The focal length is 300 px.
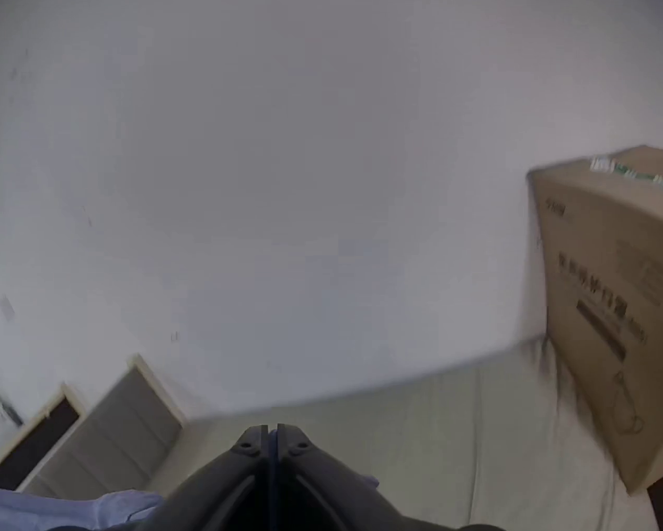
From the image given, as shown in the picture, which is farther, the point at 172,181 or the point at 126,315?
the point at 126,315

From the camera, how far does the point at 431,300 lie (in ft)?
2.734

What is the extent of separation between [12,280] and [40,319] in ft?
1.074

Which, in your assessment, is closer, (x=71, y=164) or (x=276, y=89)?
(x=276, y=89)

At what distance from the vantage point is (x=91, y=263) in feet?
2.981

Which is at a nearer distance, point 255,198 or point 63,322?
point 255,198

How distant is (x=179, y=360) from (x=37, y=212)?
956mm

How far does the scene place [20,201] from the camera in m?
0.836

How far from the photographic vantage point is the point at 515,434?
1.844ft

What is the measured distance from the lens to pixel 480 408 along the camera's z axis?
68.7cm

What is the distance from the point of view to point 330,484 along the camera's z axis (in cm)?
6.4

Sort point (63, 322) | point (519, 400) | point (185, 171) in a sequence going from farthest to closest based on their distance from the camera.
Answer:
point (63, 322) → point (185, 171) → point (519, 400)

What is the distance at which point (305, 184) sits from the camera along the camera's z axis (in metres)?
0.762

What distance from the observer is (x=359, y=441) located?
2.418ft

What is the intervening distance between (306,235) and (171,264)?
18.25 inches

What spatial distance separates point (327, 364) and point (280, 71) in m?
0.874

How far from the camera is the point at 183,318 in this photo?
37.16 inches

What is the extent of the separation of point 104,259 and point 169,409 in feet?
2.322

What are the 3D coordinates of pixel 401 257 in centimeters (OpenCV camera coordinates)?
(19.1, -2.4, 80.2)

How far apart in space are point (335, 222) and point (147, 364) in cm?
99.0

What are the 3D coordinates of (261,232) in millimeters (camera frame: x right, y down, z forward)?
(-193, -94, 816)

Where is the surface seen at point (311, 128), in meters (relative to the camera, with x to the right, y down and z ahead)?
(-0.038, -0.349, 0.710)

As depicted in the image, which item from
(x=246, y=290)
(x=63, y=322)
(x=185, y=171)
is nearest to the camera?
(x=185, y=171)
